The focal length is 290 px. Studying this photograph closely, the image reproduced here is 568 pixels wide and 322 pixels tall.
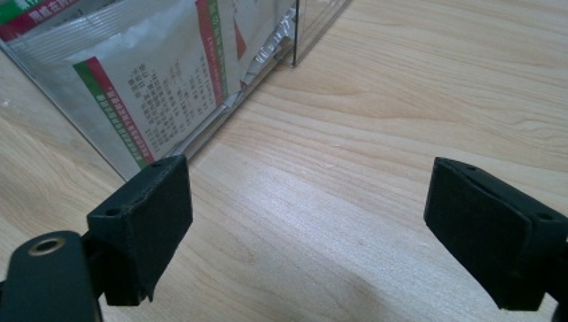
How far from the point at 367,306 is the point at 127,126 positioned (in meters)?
0.121

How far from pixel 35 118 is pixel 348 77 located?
202mm

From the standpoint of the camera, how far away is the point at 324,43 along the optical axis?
0.749 ft

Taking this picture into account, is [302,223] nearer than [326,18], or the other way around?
[302,223]

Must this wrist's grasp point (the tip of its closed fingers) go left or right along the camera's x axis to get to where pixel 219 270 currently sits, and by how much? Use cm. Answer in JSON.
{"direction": "left", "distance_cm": 3.7}

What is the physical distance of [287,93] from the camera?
19.4 cm

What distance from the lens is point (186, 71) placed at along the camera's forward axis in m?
0.125

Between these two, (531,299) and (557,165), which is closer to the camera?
(531,299)

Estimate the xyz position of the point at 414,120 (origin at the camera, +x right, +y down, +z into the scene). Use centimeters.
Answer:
(8.2, -2.5, 18.1)

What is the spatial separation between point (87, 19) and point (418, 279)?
156 mm

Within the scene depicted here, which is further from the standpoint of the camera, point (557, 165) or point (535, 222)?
point (557, 165)

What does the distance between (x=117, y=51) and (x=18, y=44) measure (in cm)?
2.5

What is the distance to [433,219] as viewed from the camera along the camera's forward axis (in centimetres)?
9.0

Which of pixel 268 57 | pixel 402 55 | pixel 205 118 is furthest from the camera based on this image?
pixel 402 55

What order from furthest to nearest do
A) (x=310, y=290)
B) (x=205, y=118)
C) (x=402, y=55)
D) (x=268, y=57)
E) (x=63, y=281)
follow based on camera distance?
(x=402, y=55)
(x=268, y=57)
(x=205, y=118)
(x=310, y=290)
(x=63, y=281)

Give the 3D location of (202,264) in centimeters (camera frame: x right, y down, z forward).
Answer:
(-3.6, 4.6, 12.9)

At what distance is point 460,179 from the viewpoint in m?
0.079

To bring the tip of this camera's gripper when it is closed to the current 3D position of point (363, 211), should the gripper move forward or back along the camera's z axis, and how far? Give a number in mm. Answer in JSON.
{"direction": "forward", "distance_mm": 32}

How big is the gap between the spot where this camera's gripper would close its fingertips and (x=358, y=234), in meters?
0.046

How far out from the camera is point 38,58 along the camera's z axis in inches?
3.26

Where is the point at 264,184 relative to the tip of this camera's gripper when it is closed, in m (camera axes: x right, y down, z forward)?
(-0.019, 0.006, 0.040)

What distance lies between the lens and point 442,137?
0.173 m

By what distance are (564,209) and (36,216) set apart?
0.866 ft

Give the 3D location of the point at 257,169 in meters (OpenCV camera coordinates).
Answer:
(-0.014, 0.005, 0.158)

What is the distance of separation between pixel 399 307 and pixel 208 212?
3.75 inches

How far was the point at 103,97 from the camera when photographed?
0.100m

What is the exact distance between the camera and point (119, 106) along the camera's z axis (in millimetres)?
106
